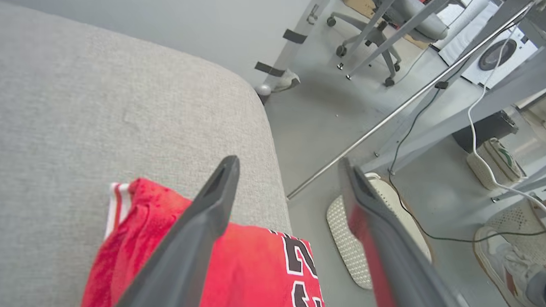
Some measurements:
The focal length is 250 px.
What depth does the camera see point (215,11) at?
45.6 cm
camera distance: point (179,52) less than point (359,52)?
yes
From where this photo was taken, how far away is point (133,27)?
46.4 cm
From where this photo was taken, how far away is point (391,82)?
196.0 cm
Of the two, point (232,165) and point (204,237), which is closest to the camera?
point (204,237)
